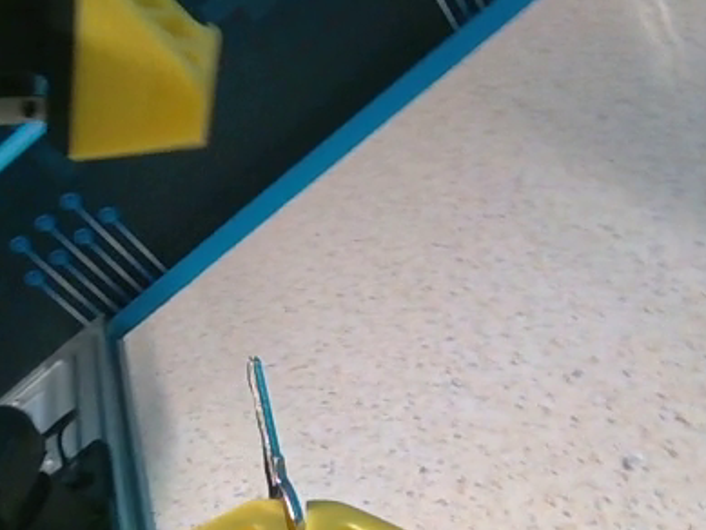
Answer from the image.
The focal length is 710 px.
Prompt: Depth ordering question: the point at column 37, row 356 in front of the tabletop near column 614, row 287 relative to the camera?
Response: No.

Prompt: Is the point at column 376, row 220 at less than 1400 mm from the camera?
Response: Yes.

Prompt: Is the point at column 579, row 282 farther from the camera than the point at column 205, row 271, or is it the other way around?
Response: The point at column 205, row 271, by depth.

Prompt: distance from camera to the point at column 89, row 204 (millimeters)?
Response: 746 mm from the camera.

Prompt: What's the depth of the point at column 231, row 505 in this frame (millimeters)?
Response: Close to 488 mm.

Prompt: how far away is the point at column 338, row 322 from the camera in this shot
Measure in millimeters.
Response: About 564 mm from the camera.

